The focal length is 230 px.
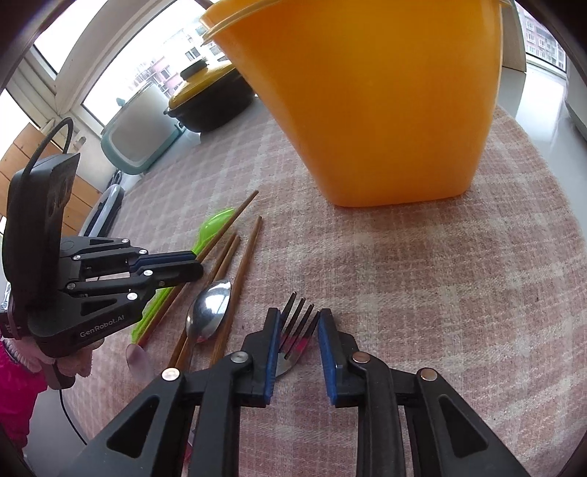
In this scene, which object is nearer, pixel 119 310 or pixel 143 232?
pixel 119 310

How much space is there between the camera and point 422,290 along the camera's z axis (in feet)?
0.364

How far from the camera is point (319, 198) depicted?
167 mm

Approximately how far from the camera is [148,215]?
28.0cm

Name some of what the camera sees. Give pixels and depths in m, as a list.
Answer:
- bin (371, 99): 0.070 m
- teal appliance (139, 136): 0.332 m
- metal fork (285, 365): 0.121 m

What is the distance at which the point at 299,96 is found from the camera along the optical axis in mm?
75

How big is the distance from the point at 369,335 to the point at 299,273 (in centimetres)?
6.0

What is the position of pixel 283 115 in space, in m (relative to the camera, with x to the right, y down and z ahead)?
(-0.006, -0.065, 0.090)

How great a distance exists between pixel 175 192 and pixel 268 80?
0.250 meters

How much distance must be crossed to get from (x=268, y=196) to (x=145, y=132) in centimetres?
37.8

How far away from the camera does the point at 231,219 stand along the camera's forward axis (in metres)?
0.186

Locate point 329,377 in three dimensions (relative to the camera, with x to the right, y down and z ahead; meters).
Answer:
(0.013, 0.045, 0.074)

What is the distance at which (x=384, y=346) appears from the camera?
0.351 ft

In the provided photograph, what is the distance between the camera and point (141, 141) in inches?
13.39

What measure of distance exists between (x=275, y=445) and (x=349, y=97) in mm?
183

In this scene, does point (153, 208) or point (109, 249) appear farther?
point (153, 208)

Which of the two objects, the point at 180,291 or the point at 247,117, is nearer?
the point at 180,291

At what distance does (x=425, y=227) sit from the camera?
125mm
